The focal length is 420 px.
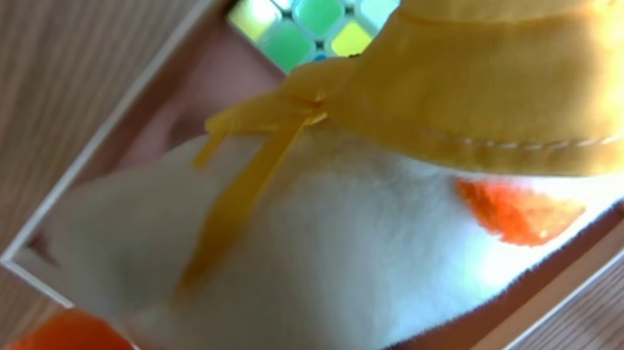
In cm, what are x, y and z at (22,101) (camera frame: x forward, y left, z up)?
(23.0, 16.5, 4.2)

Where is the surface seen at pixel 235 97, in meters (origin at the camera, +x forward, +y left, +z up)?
(0.238, 0.044, 0.044)

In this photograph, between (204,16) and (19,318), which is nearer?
(204,16)

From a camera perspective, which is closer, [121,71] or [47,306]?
[121,71]

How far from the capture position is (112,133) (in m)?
0.238

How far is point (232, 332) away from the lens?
0.228ft

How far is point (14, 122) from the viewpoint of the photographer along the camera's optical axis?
23.2 cm

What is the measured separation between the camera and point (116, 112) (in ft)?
0.773

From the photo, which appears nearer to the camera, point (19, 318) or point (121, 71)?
point (121, 71)

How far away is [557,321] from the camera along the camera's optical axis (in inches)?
11.76

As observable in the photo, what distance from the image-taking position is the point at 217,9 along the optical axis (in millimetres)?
225

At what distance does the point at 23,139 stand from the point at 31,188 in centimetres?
3.0

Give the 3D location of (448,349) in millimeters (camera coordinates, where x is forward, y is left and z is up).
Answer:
(220, -71, -92)

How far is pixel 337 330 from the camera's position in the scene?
0.069 m

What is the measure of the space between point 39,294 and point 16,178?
0.080m

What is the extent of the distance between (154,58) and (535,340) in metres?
0.316

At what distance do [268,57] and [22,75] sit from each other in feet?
0.455

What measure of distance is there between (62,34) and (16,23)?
0.98 inches

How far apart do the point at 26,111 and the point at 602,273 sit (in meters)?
0.380

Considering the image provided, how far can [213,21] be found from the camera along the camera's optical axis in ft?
0.742

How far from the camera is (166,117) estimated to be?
0.238 metres
